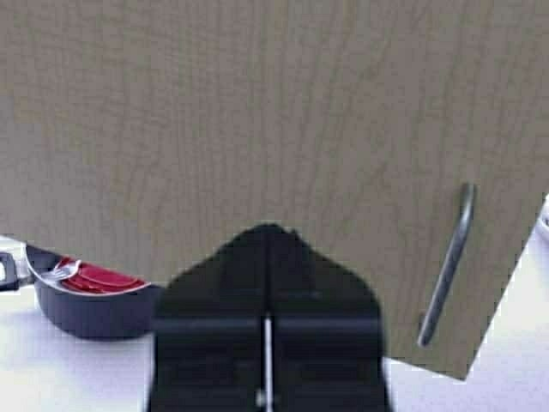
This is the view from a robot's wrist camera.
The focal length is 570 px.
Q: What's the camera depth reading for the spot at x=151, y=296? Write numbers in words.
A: seven hundred eighty-five millimetres
